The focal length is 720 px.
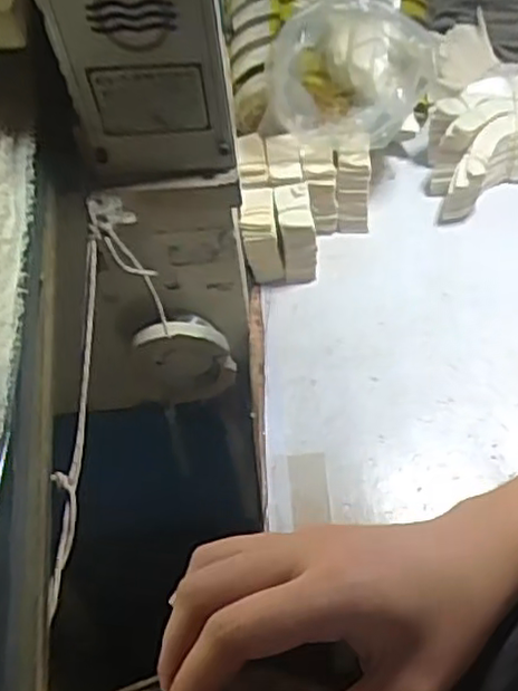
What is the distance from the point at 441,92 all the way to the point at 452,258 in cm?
22.0

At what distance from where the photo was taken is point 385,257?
2.664 feet

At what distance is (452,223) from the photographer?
0.838 meters

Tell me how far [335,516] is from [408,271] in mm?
306

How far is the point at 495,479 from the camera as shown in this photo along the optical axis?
626mm

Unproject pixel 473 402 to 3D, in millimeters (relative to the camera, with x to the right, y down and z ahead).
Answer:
(212, 56, 691)

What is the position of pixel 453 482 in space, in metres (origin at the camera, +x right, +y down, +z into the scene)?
(0.178, 0.124, 0.627)

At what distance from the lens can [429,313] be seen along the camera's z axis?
768 millimetres

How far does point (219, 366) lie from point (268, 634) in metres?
0.475

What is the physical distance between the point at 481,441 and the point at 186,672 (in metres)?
0.480

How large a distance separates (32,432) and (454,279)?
1.643 feet

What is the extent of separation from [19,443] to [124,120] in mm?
251

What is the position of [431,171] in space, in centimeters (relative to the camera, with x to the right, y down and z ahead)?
(20.4, -19.2, 87.7)

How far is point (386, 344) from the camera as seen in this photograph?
74.7 centimetres

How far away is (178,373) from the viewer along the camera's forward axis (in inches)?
28.12

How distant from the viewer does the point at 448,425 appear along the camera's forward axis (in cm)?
67.2

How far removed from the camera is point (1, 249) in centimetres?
50.2

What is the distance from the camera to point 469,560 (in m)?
0.271
